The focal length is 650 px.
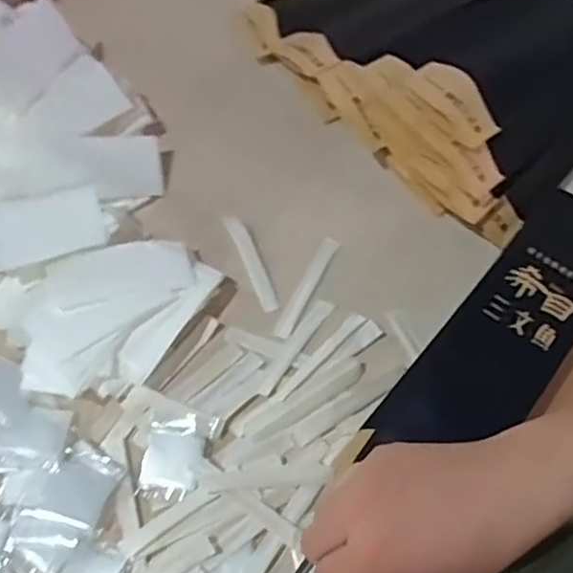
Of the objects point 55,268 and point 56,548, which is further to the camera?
point 55,268

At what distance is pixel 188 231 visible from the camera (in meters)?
0.51

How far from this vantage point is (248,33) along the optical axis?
0.60 metres

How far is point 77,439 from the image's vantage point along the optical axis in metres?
0.42

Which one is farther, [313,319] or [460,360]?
[313,319]

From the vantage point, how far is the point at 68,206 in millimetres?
477

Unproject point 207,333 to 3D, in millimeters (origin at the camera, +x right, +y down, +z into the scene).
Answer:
(-57, 38, 465)

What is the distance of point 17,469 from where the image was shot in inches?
15.98

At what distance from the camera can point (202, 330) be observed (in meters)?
0.47

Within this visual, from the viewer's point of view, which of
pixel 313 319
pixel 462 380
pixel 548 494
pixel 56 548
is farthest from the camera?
pixel 313 319

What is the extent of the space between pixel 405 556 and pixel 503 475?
6.3 cm

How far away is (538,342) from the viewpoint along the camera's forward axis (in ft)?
1.45

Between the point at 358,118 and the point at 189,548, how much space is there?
0.34 meters

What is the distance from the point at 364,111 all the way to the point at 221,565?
34.8cm

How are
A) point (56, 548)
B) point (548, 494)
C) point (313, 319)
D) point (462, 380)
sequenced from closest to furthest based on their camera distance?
point (548, 494) < point (56, 548) < point (462, 380) < point (313, 319)

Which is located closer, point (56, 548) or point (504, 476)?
point (504, 476)

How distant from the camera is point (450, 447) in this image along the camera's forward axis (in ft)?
1.09

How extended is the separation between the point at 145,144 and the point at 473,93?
0.798ft

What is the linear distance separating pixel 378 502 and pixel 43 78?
1.353 feet

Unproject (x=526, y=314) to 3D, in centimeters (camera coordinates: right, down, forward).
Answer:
(16.3, 2.4, 44.8)

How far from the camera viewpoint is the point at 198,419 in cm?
43.1

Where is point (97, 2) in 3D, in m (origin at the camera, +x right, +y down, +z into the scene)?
(-0.167, -0.237, 0.637)

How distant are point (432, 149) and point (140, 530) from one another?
1.104 feet
